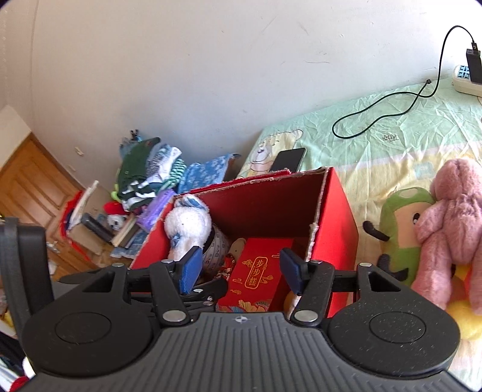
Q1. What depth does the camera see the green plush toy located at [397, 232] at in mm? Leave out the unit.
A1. 178

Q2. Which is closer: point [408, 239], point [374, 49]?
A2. point [408, 239]

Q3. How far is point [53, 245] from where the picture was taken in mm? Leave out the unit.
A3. 1569

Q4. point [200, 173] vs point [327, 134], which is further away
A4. point [200, 173]

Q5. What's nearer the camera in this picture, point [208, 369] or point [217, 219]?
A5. point [208, 369]

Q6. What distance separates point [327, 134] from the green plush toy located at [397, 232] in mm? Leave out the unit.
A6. 340

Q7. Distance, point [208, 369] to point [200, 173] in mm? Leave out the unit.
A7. 757

